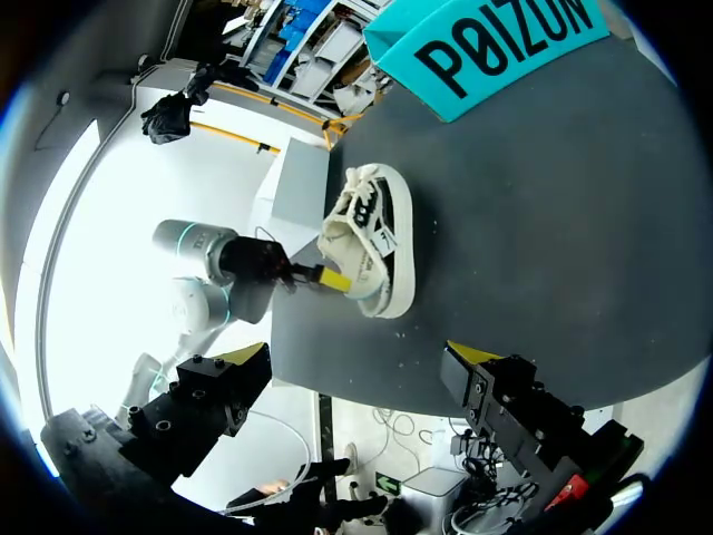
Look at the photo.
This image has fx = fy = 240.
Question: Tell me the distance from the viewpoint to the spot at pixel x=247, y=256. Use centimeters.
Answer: Approx. 29.8 cm.

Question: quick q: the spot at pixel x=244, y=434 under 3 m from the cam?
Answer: Yes.

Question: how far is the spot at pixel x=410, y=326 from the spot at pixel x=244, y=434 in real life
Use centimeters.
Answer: Approx. 180.0 cm.

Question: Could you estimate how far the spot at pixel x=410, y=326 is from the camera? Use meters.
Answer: Approx. 0.303 m.

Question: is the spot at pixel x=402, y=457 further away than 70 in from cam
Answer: No.

